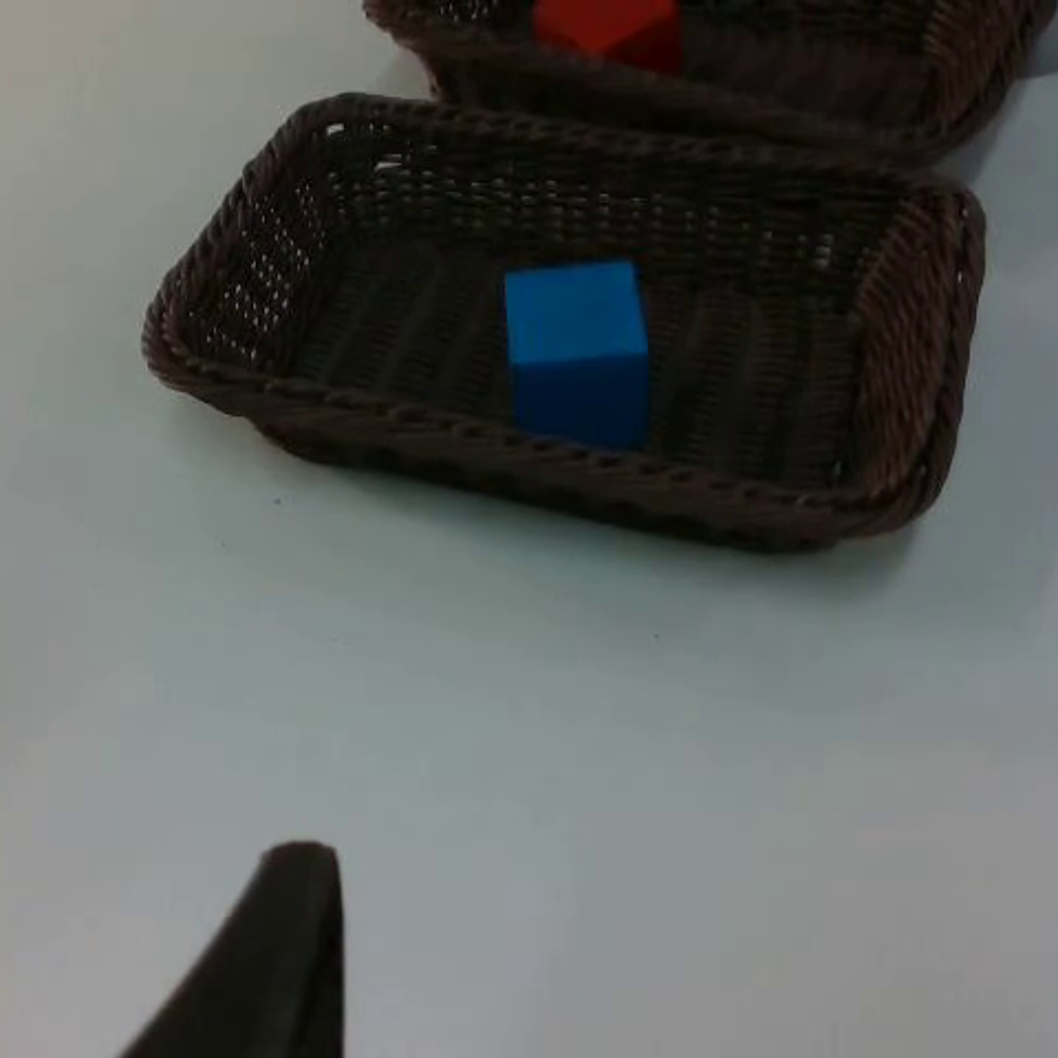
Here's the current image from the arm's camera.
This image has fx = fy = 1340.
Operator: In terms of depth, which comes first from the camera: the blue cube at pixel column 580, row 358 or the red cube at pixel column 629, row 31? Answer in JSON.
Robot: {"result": "blue cube"}
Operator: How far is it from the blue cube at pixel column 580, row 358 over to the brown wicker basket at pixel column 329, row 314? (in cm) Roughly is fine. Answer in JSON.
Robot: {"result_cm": 14}
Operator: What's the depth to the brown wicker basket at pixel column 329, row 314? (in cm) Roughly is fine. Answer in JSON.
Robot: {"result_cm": 58}
